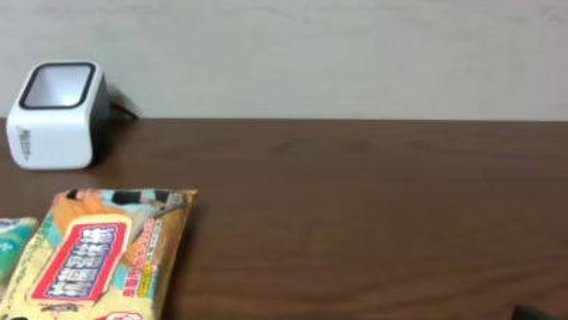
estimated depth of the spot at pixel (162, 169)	492 millimeters.
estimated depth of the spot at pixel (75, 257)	303 millimeters.
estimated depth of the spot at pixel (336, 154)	526 millimeters.
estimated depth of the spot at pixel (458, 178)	483 millimeters.
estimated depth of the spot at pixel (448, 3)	555 millimeters.
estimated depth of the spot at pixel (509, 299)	328 millimeters.
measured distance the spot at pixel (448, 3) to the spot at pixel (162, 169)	383 millimeters.
